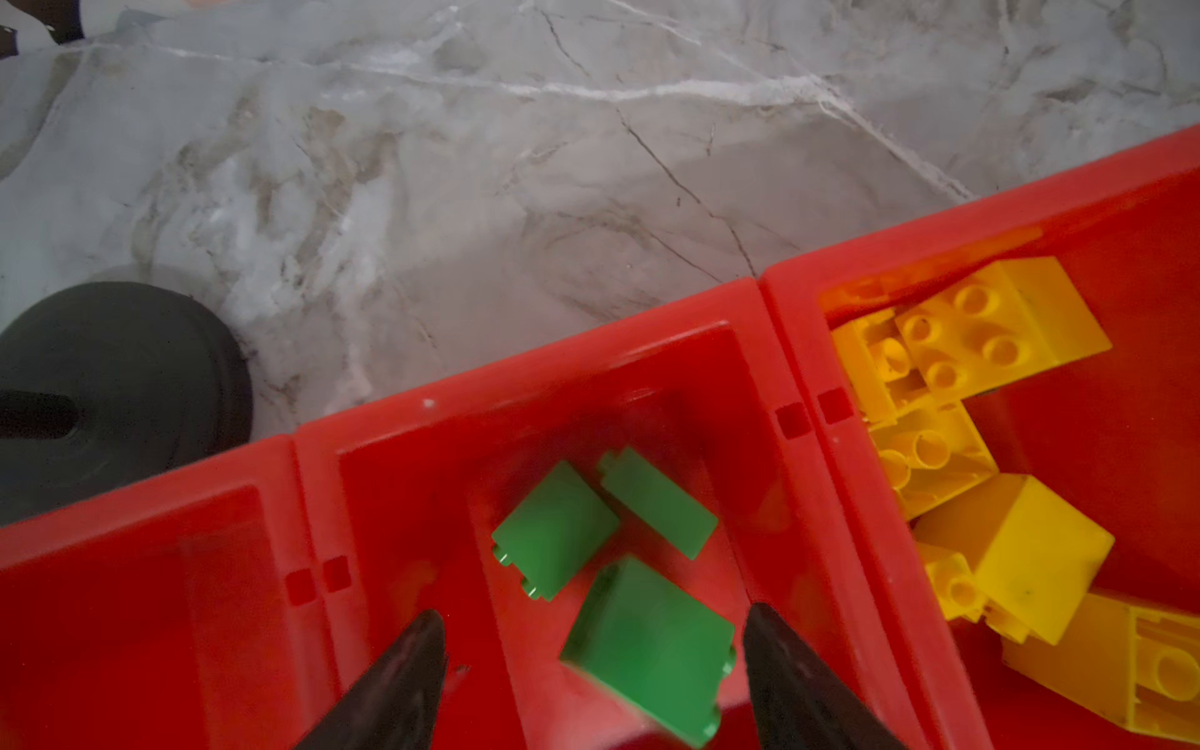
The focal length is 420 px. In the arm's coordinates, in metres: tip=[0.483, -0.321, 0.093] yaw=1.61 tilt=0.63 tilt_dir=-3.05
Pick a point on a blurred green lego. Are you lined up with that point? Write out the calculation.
Blurred green lego: pixel (649, 649)
Spot straight below the gripper: (592, 590)
Offset right in the picture ≈ 0.016 m
Offset up in the picture ≈ -0.014 m
Picture right, in the arm's axes = (cos(yaw), sin(yaw)) = (cos(1.61), sin(1.61)) = (-0.039, 0.999)
Picture up, in the arm's axes = (-sin(yaw), cos(yaw)) = (-0.999, -0.039)
Move = offset right × picture right + offset up × picture up = 0.016 × (-0.039, 0.999) + (-0.014) × (-0.999, -0.039) = (0.013, 0.017) m
Goal = tip + move = (0.483, -0.321) + (0.013, 0.017) = (0.496, -0.304) m
Length of the move = √(0.013² + 0.017²) = 0.021 m
Lined up (within 0.02 m)? 0.021 ≥ 0.02, so no
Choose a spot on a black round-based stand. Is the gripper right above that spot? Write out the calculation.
Black round-based stand: pixel (118, 389)
Spot straight below the gripper: (592, 590)
Offset right in the picture ≈ -0.192 m
Offset up in the picture ≈ 0.067 m
Picture right, in the arm's axes = (cos(yaw), sin(yaw)) = (cos(1.61), sin(1.61)) = (-0.039, 0.999)
Picture up, in the arm's axes = (-sin(yaw), cos(yaw)) = (-0.999, -0.039)
Move = offset right × picture right + offset up × picture up = -0.192 × (-0.039, 0.999) + 0.067 × (-0.999, -0.039) = (-0.059, -0.194) m
Goal = tip + move = (0.483, -0.321) + (-0.059, -0.194) = (0.424, -0.515) m
Length of the move = √((-0.059)² + (-0.194)²) = 0.203 m
Lined up (within 0.02 m)? 0.203 ≥ 0.02, so no
